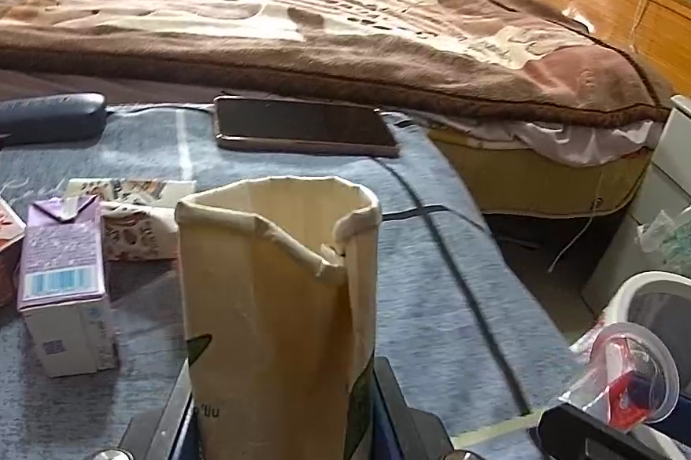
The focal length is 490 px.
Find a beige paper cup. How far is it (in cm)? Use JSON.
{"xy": [279, 358], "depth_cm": 9.4}
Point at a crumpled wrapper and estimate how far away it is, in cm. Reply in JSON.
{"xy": [134, 208], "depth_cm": 23.9}
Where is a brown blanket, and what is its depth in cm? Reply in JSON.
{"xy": [291, 35], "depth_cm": 90.1}
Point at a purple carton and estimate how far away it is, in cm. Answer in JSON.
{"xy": [67, 287], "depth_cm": 17.9}
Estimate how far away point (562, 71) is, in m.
0.951
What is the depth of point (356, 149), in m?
0.396
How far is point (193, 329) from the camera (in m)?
0.093
